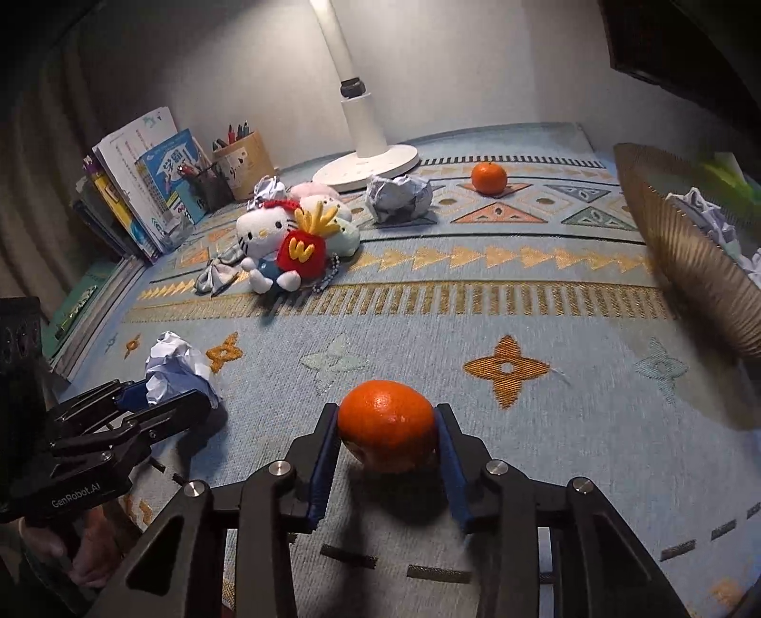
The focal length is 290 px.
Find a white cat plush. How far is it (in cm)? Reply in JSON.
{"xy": [262, 228], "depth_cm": 21.0}
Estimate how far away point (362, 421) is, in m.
0.099
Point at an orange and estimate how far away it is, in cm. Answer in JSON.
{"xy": [386, 426], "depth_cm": 9.6}
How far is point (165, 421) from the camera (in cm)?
11.5
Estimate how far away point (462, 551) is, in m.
0.095
